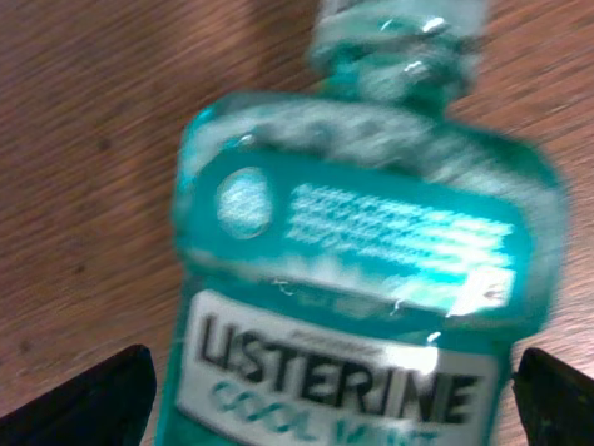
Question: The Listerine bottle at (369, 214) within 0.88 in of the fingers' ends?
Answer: nope

